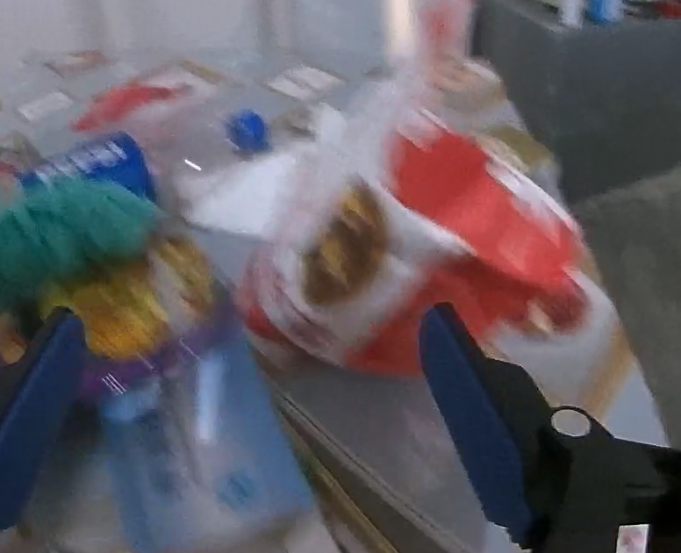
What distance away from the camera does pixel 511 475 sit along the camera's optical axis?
0.261ft

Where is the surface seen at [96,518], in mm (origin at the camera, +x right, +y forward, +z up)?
(-119, 243, -131)

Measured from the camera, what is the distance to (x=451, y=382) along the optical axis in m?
0.105

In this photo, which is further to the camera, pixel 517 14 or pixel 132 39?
pixel 132 39

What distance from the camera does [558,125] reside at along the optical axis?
99.3 cm

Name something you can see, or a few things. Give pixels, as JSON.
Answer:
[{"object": "red paper bag", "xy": [419, 253]}]

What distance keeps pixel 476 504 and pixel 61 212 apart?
0.253 m

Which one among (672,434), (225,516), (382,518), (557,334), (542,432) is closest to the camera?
(542,432)

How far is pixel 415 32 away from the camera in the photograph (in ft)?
3.756

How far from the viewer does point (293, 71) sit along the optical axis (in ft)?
2.020

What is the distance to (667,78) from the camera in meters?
1.007

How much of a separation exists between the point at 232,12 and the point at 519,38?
2.265ft

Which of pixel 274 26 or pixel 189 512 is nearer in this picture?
pixel 189 512

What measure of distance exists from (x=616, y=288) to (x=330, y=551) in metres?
0.908

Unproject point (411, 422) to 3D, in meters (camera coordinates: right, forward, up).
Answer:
(0.039, 0.284, -0.079)

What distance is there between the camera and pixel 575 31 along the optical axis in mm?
863

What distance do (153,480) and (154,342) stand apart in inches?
2.75

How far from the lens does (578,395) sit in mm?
287
